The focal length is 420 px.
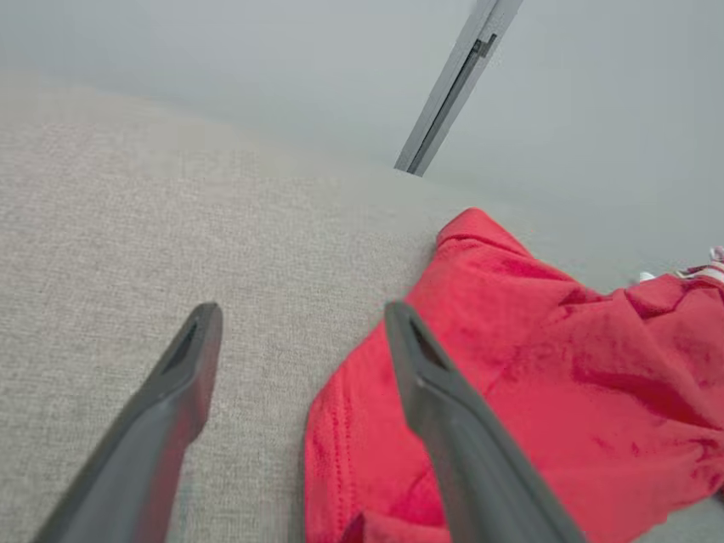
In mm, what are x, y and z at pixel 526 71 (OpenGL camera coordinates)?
(267, 326, -701)

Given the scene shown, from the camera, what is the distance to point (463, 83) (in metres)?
0.700

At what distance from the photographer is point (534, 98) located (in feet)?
2.415

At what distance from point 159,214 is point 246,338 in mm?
103

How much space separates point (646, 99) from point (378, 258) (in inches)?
29.15

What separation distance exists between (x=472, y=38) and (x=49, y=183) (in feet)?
2.061

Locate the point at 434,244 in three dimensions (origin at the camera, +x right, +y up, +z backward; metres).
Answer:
(0.056, 0.021, -0.338)

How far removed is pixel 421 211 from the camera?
383 millimetres

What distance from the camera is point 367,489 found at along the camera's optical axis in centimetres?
15.4

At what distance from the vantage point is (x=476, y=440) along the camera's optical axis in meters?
0.069

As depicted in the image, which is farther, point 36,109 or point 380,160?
point 380,160

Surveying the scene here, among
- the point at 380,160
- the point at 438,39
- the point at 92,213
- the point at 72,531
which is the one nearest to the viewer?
the point at 72,531

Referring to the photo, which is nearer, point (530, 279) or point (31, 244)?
point (31, 244)

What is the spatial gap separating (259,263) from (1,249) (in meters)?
0.128

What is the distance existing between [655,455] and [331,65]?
0.592 m

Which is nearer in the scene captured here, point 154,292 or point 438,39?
point 154,292

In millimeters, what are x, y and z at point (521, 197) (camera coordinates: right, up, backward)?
(314, 147, -870)

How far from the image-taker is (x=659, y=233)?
1.003m

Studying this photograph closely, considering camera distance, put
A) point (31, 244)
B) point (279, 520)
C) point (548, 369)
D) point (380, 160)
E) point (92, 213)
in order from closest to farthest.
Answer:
point (279, 520), point (31, 244), point (92, 213), point (548, 369), point (380, 160)

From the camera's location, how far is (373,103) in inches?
26.58

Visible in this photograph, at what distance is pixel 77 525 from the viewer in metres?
0.052

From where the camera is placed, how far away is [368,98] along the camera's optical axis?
0.667m

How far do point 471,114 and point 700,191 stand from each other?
1.858ft
